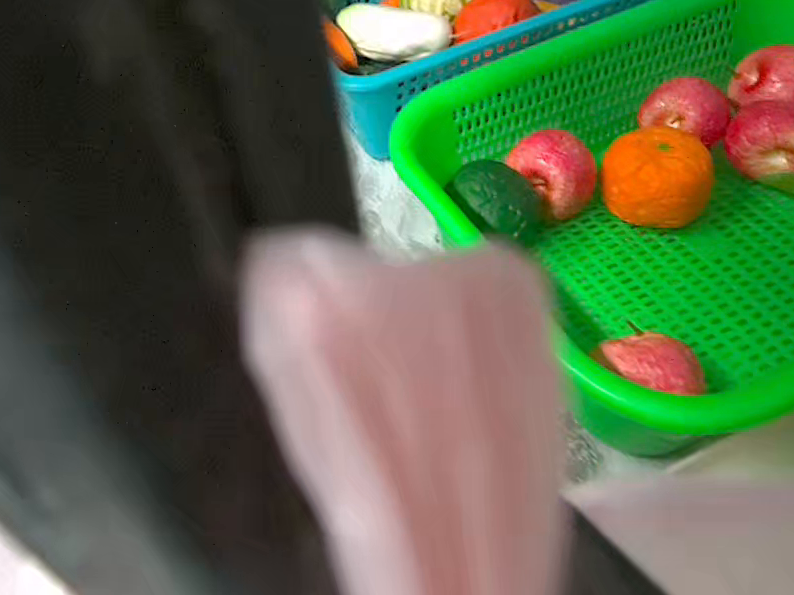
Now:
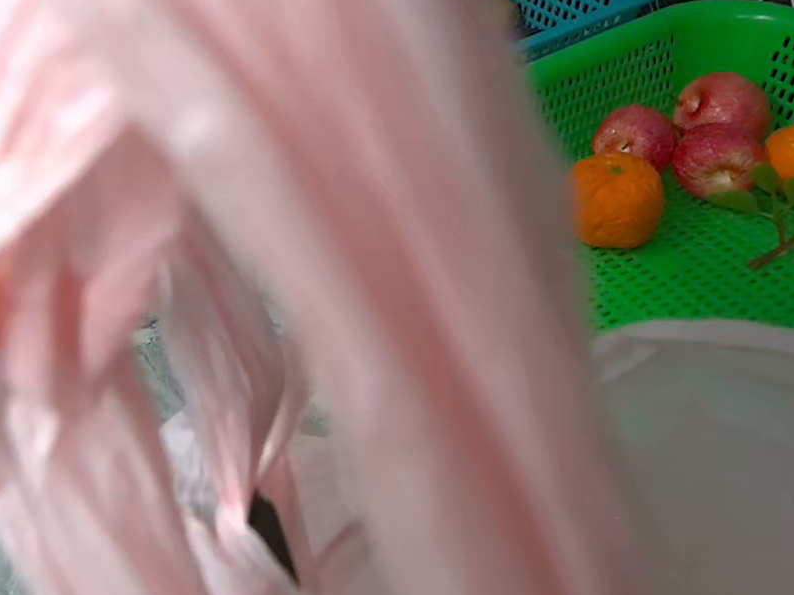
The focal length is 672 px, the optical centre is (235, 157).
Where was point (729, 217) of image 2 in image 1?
[782, 200]
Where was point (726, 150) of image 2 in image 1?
[784, 130]
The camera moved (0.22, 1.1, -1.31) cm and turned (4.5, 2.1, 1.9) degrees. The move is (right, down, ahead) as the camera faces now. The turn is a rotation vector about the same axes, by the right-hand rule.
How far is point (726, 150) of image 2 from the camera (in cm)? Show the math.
Match in image 1: (784, 130)
Lens distortion: small
Corrected for the turn = (784, 130) rotated by (-4.5, -2.1, -1.9) degrees = (743, 166)
Parallax in x = 743 − 726 = 17 px
Pixels from centre = 743 − 235 = 508 px
Depth = (focal length × move right − pixels from centre × move ahead) ÷ parallax = (672 × 0.22 − 508 × (-1.31)) ÷ 17 = (147.84 − (-665.48)) ÷ 17 = 813.32 ÷ 17 = 47.8 cm
